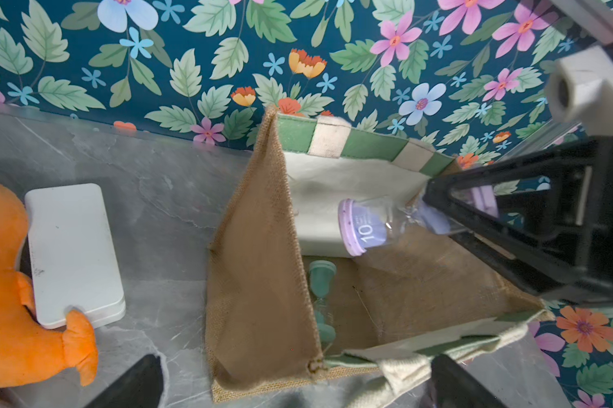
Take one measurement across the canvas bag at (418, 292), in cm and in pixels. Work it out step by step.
True size: about 35.0 cm
Endpoints: (210, 245), (532, 319)
Size in the image = sqrt((532 - 210)^2 + (319 - 245)^2) = 330 px
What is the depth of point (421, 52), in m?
0.45
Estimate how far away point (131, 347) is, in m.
0.30
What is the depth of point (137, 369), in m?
0.08
